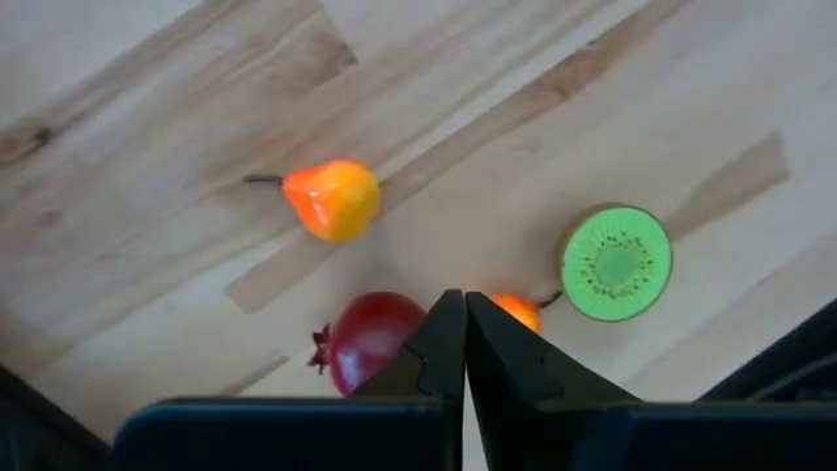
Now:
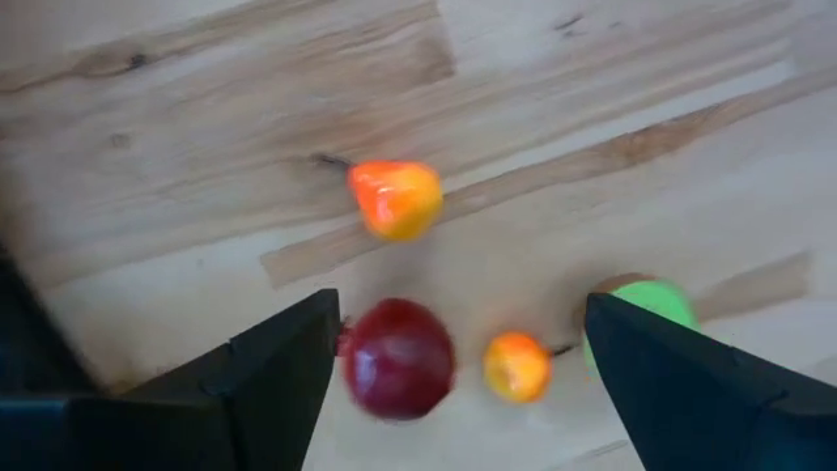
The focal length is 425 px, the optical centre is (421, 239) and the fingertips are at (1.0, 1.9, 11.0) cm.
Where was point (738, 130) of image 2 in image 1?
[661, 34]
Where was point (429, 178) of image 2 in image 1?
[355, 172]
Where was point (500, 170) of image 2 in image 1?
[431, 143]
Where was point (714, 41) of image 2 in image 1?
out of view
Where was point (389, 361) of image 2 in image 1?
[367, 357]
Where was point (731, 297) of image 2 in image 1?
[708, 201]
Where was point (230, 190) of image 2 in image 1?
[175, 234]
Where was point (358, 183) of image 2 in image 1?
[291, 195]
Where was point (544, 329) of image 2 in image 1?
[526, 283]
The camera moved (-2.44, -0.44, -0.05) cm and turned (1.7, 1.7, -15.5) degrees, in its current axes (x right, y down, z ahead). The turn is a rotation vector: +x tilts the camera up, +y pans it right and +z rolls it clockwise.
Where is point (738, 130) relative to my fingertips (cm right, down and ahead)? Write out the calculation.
In image 1: (661, 34)
Lens distortion: small
With the camera's turn undone = (661, 34) rotated by (-1.7, -1.7, 15.5) degrees = (685, 120)
Disparity in x = 685 - 738 = -53 px
Pixels from centre = 685 - 421 = 264 px
Depth = (focal length × move right - pixels from centre × move ahead) / disparity = (425 × (-2.44) - 264 × (-0.05)) / (-53) = (-1037 - (-13.2)) / (-53) = -1023.8 / (-53) = 19.3 cm
Right of the camera ≈ 14.6 cm
Down from the camera ≈ -5.0 cm
From the fingertips = (right, down, depth) - fingertips = (14.6, -5.0, 19.3) - (1.0, 1.9, 11.0) = (13.6, -6.9, 8.3) cm
Between the fingers? no
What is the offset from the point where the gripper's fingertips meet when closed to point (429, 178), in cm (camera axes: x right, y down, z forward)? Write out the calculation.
In image 1: (355, 172)
Lens distortion: small
With the camera's turn undone = (355, 172) rotated by (-1.7, -1.7, 15.5) degrees = (361, 168)
Disparity in x = 361 - 429 = -68 px
Pixels from centre = 361 - 421 = -60 px
Depth = (focal length × move right - pixels from centre × move ahead) / disparity = (425 × (-2.44) - (-60) × (-0.05)) / (-68) = (-1037 - 3) / (-68) = -1040 / (-68) = 15.3 cm
Right of the camera = (x - centre x) × depth / focal length = (429 - 421) × 15.3 / 425 = 0.3 cm
Down from the camera = (y - centre y) × depth / focal length = (178 - 239) × 15.3 / 425 = -2.2 cm
From the fingertips = (right, down, depth) - fingertips = (0.3, -2.2, 15.3) - (1.0, 1.9, 11.0) = (-0.7, -4.1, 4.3) cm
Between the fingers? no
